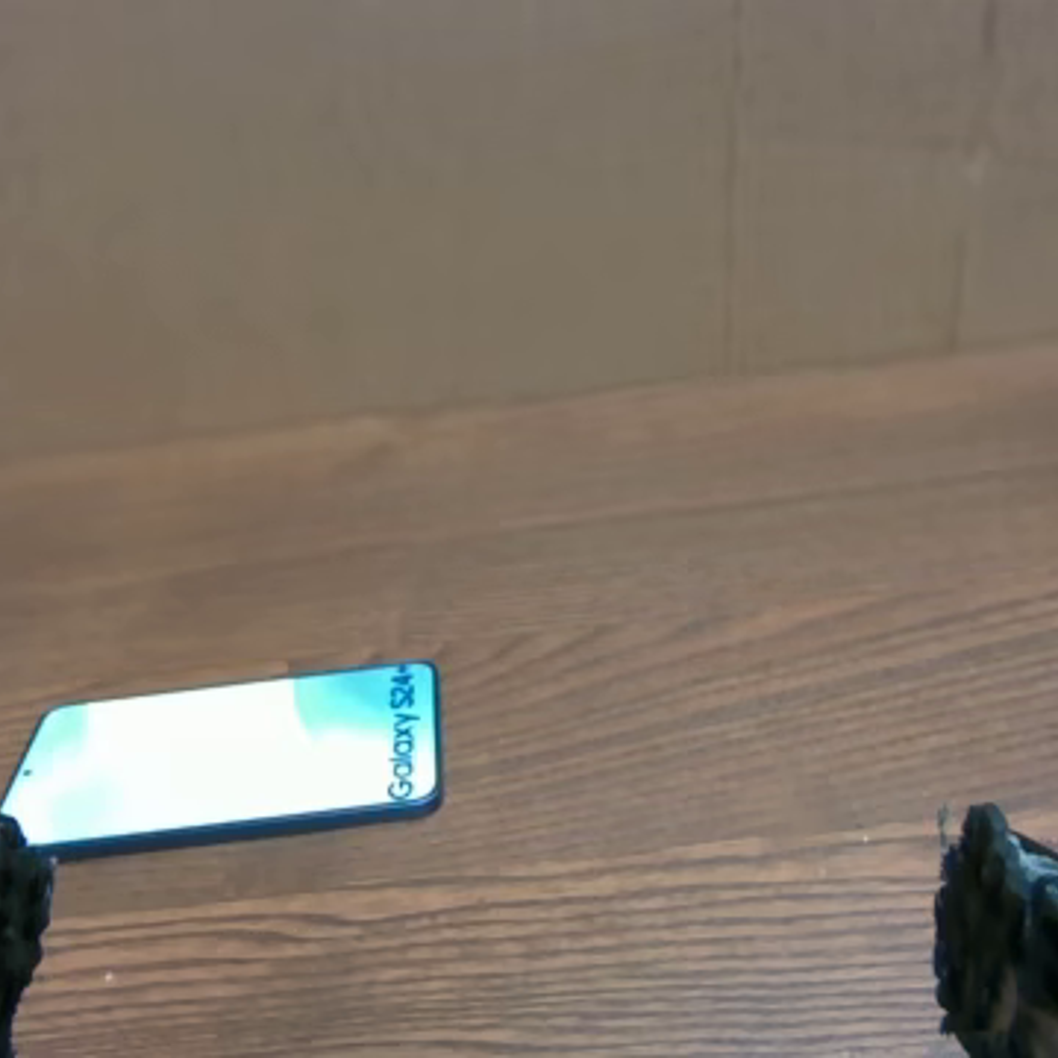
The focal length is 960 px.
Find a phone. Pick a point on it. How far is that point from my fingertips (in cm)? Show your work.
Where the fingertips would meet: at (492, 868), depth ≈ 9.5 cm
Phone: at (301, 750), depth ≈ 34.5 cm
Ahead = object depth - fingertip depth = 34.5 - 9.5 = 25.0 cm
Right of the fingertips ≈ -7.2 cm
Down from the fingertips ≈ 4.6 cm
Total distance = √(ahead² + right² + down²) = √(25.0² + (-7.2)² + 4.6²) = 26.4 cm
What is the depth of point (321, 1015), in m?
0.264
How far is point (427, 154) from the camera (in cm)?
54.9
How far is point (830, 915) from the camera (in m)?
0.273
